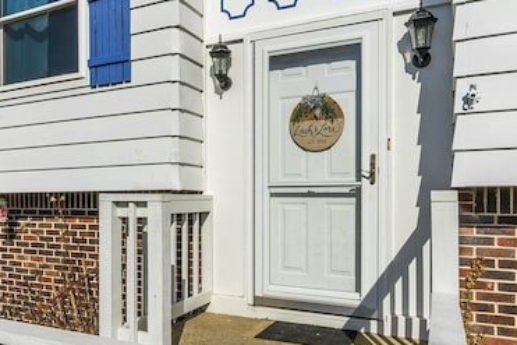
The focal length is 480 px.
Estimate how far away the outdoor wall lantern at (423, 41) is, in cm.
294.5
